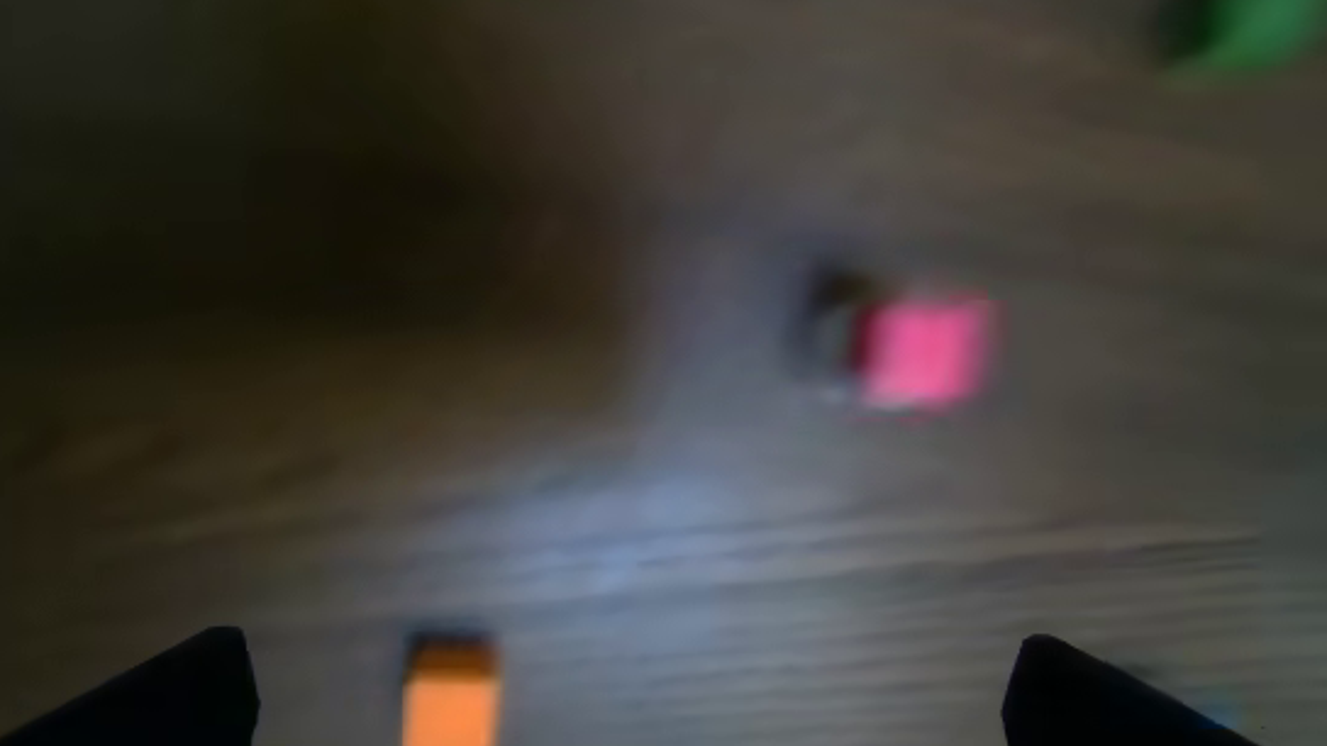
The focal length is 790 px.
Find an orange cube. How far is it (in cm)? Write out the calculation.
Location: (454, 671)
Edges: (406, 701), (498, 705)
Apparent size = √((498 − 406)² + (705 − 701)²) = 92 px
Real size ≈ 2.7 cm
Distance = focal length × real size ÷ apparent size = 790 × 2.7 ÷ 92 = 23.2 cm
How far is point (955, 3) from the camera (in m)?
0.258
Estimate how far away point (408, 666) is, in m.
0.252
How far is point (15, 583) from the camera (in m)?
0.235
